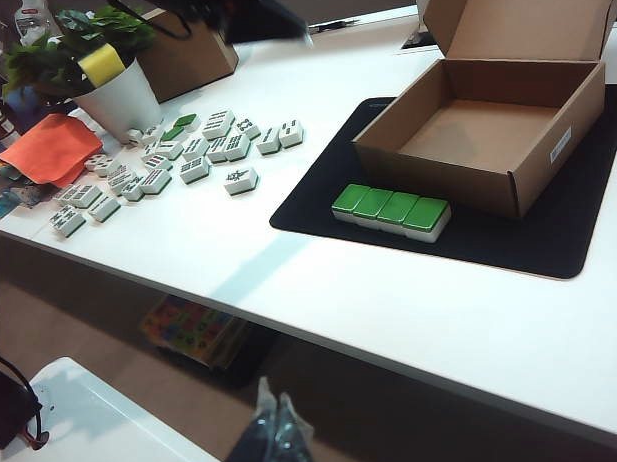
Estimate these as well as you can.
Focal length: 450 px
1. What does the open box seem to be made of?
It seems to be made of brown cardboard.
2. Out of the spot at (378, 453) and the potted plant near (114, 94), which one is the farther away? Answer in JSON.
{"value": "spot at (378, 453)"}
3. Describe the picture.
A white table holds scattered mahjong tiles, a potted plant, and an open box on a black mat with a row of four green-backed tiles in front of it.
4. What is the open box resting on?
The open box is resting on a black mat.
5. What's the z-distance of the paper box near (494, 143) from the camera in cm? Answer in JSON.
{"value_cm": 52.8}
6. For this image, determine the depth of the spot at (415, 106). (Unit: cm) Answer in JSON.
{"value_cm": 58.8}
